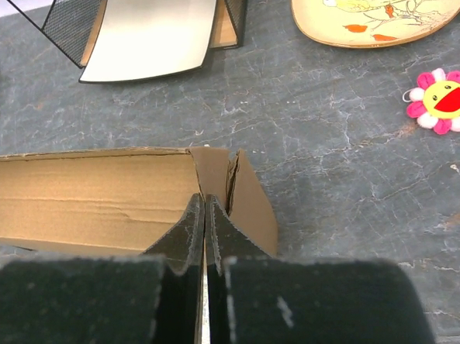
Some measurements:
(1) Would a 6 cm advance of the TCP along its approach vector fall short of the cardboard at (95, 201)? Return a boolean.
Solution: false
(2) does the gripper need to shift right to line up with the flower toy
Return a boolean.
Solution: true
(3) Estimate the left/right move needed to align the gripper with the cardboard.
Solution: It comes to 7.4 cm left.
